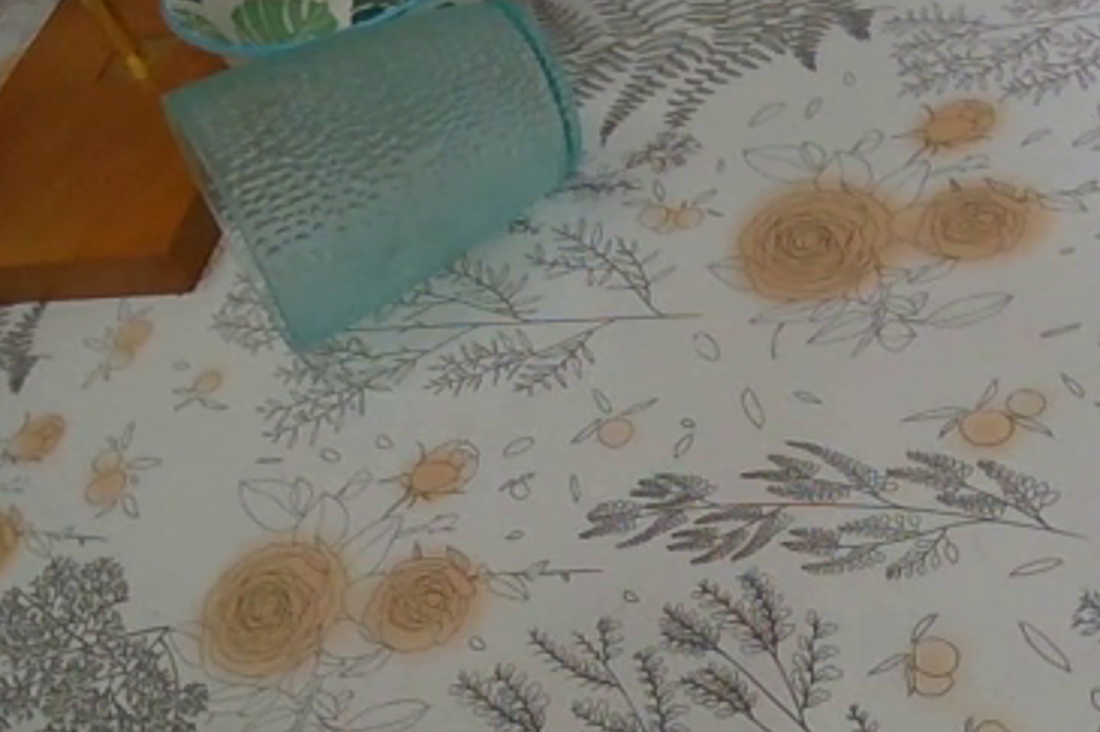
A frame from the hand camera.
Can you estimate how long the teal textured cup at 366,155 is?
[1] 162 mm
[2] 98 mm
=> 2
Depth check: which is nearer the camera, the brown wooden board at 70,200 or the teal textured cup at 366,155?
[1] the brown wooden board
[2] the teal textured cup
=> 2
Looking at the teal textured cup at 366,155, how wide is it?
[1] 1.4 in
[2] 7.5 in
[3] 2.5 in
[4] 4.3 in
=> 3
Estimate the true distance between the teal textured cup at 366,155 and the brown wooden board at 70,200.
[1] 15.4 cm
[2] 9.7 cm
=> 1
